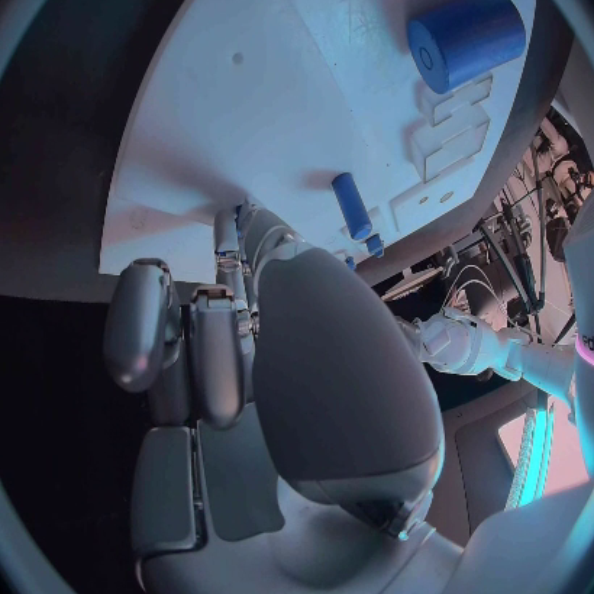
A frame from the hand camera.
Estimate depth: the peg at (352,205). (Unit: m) 0.122 meters
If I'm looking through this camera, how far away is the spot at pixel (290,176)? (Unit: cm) 12.8 centimeters
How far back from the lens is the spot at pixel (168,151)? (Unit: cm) 7.8 centimeters
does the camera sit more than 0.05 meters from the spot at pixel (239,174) yes
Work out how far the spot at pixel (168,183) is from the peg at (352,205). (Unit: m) 0.118 meters
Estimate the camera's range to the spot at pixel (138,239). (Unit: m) 0.132 meters
